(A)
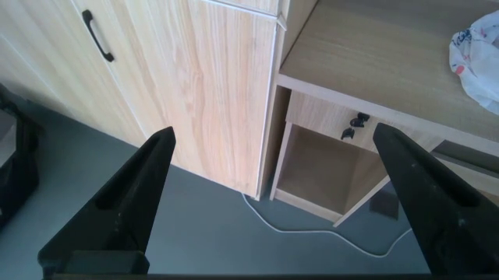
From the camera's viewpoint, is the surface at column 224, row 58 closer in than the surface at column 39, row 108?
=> Yes
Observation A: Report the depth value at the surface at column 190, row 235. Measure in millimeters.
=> ~1000 mm
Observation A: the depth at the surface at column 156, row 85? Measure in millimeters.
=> ~634 mm
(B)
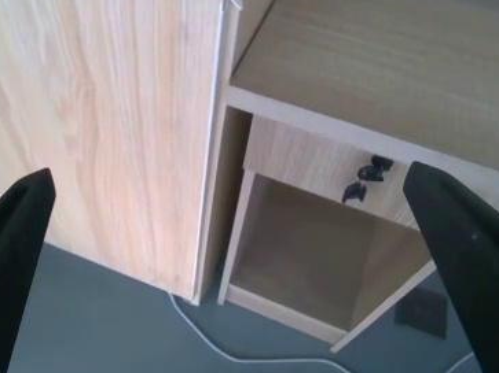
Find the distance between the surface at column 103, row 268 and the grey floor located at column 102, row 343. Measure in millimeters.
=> ~185 mm
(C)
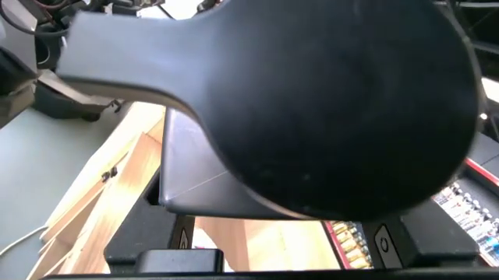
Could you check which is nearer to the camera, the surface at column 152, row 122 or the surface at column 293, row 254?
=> The surface at column 293, row 254
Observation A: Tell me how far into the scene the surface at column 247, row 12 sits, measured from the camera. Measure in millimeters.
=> ~388 mm
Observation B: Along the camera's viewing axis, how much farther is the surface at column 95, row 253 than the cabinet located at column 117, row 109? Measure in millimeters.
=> ~387 mm
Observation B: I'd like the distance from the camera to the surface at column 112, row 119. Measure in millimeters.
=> ~554 mm
